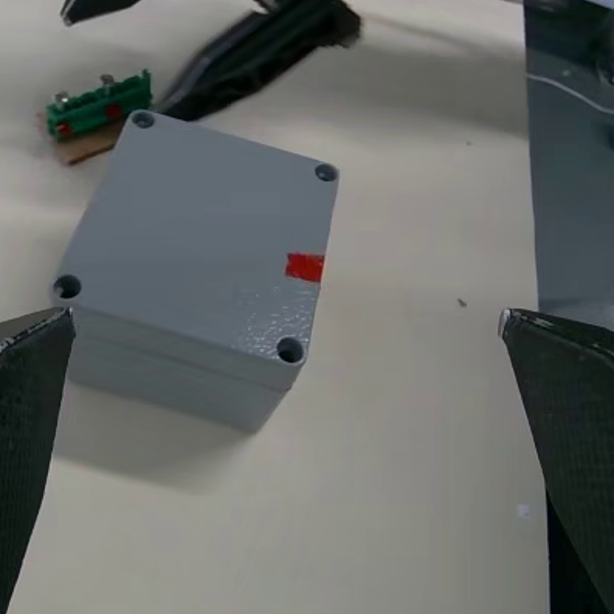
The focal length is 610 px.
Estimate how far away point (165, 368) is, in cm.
18.0
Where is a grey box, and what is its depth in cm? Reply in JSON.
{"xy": [188, 276], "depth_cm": 17.3}
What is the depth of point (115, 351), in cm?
17.8
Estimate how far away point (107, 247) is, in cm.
17.2
